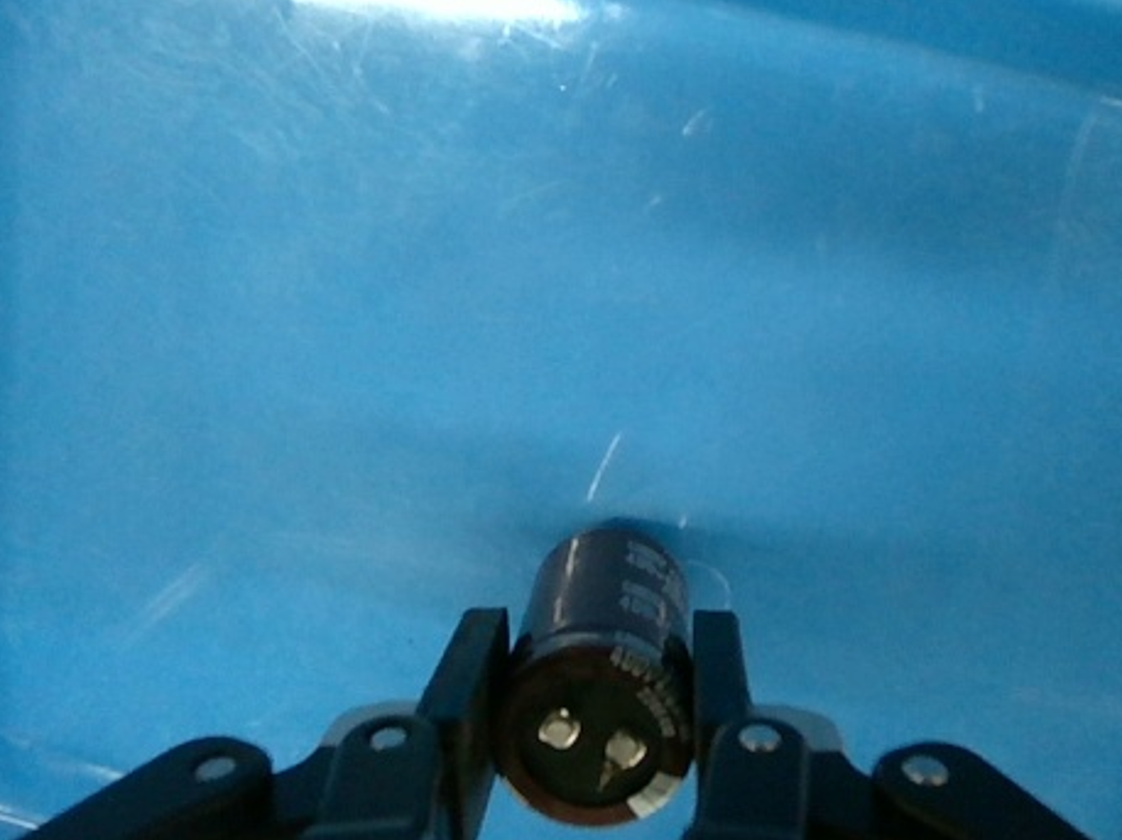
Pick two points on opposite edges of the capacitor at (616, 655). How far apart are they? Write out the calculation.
Physical span ≈ 5.0 cm
Edges: (567, 821), (651, 539)
Span in pixels = √((651 − 567)² + (821 − 539)²) = 294 px
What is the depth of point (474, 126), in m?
0.17
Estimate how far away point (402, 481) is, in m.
0.19
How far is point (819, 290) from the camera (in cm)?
16.8
